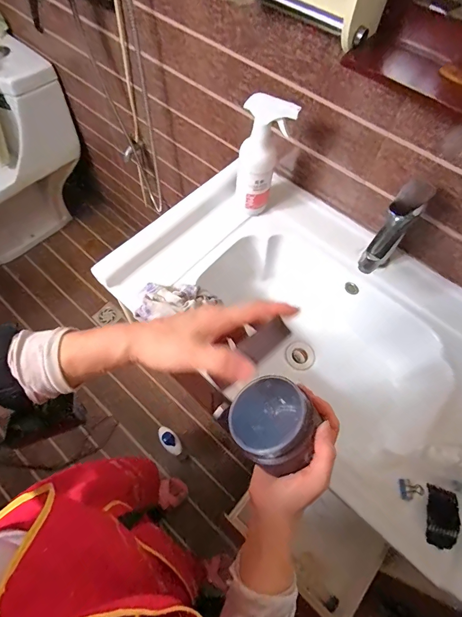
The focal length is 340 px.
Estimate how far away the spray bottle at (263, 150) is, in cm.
63.8
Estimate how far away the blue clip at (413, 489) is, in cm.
49.4
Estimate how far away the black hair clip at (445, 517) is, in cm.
47.7
